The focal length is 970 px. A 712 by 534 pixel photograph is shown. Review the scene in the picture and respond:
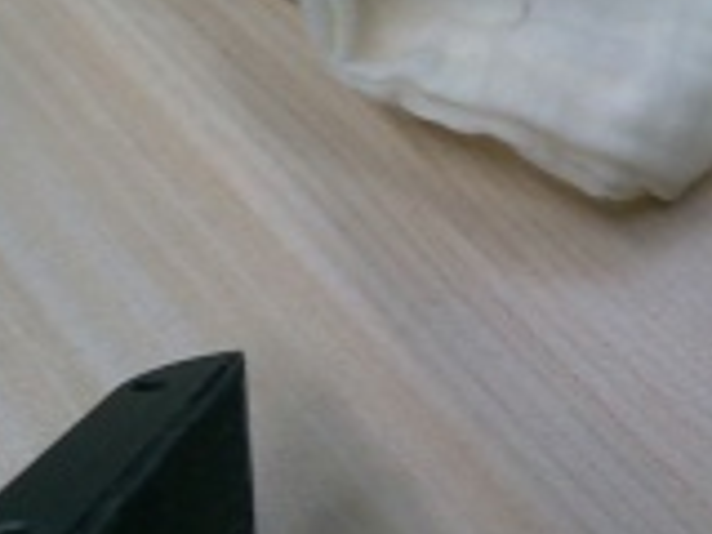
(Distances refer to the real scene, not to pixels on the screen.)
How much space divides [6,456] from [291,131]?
54 mm

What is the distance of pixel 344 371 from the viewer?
116mm

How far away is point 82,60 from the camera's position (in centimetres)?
14.8

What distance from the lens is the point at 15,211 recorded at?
13.7 cm

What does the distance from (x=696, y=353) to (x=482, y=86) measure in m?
0.04

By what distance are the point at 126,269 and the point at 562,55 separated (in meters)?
0.06

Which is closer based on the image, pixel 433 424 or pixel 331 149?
pixel 433 424

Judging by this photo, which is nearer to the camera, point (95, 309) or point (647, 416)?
point (647, 416)

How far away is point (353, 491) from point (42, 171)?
0.06 meters

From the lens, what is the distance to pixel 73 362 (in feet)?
0.41

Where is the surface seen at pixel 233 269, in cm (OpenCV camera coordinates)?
(-1.5, 0.0, 12.6)

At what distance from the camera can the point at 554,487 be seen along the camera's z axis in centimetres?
10.5

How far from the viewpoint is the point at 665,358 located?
109 millimetres

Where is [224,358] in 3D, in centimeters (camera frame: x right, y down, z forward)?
(-1.1, 0.8, 8.9)

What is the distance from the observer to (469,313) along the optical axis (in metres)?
0.12

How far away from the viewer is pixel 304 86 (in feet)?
0.46

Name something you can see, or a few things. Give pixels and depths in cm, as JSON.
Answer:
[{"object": "cloth", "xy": [580, 6], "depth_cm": 12.3}]
